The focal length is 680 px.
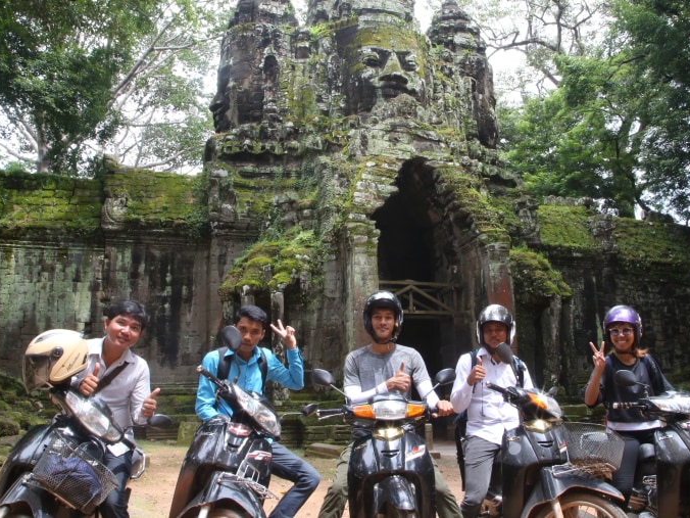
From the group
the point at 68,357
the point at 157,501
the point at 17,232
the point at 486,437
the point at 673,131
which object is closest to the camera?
the point at 68,357

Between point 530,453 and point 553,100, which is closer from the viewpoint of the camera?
point 530,453

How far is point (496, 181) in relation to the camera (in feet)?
49.4

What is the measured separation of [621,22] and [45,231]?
16.8 metres

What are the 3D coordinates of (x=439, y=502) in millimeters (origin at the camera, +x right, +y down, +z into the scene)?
(551, 1416, 3964)

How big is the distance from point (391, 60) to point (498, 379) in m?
10.8

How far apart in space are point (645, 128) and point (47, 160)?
18928mm

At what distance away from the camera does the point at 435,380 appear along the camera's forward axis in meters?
4.32

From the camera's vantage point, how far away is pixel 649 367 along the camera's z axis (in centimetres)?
453

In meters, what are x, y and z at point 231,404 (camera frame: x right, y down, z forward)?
(-0.63, 0.80, 3.81)

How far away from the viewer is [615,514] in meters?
3.51

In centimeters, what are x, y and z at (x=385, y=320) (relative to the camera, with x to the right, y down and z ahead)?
(25, 38, 425)

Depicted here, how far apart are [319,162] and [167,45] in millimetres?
15681

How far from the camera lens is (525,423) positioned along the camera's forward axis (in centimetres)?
399

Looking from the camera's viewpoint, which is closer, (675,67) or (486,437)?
(486,437)

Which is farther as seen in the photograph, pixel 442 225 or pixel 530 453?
pixel 442 225

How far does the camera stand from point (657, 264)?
17811mm

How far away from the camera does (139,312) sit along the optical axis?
4007 mm

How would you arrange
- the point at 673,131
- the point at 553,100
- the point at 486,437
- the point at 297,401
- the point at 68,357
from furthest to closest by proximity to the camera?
the point at 553,100 → the point at 673,131 → the point at 297,401 → the point at 486,437 → the point at 68,357

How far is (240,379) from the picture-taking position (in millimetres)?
4235

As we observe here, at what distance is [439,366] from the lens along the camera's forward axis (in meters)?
13.5

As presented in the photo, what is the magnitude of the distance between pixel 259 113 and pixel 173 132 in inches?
542

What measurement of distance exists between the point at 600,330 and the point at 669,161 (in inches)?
260
